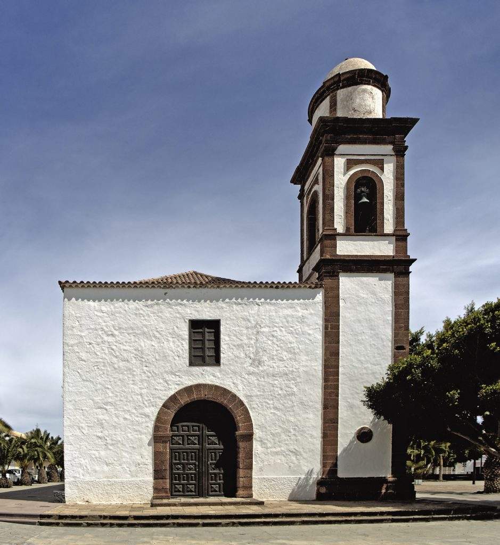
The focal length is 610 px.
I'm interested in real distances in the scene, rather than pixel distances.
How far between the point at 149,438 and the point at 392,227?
9129 millimetres

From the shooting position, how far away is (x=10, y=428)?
3234 centimetres

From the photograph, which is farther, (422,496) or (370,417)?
(422,496)

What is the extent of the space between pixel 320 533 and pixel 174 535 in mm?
2928

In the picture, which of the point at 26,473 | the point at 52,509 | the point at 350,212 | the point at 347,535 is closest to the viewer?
the point at 347,535

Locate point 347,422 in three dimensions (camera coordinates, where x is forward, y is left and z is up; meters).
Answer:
(16.89, -2.70, -4.15)

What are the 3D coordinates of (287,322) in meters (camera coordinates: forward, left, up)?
(17.14, -1.04, -1.41)

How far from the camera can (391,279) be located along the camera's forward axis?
17.7 meters

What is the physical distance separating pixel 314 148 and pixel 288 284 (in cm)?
496

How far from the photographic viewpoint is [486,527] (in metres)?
13.3

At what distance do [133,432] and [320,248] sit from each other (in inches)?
292

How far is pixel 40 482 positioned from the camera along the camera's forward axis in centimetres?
3444

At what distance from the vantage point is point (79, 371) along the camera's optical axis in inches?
643

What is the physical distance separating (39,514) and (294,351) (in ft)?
24.7

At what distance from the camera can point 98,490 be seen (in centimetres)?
1572

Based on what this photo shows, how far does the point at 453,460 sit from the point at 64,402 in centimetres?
2089

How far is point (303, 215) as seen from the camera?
21.5 meters

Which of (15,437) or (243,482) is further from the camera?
(15,437)

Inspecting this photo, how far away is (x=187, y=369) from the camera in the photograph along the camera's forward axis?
16531mm

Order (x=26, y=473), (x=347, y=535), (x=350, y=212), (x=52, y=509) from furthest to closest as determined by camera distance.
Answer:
(x=26, y=473), (x=350, y=212), (x=52, y=509), (x=347, y=535)

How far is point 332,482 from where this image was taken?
54.0 ft

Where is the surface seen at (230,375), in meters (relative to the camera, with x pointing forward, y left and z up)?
(16.66, 0.52, -2.80)
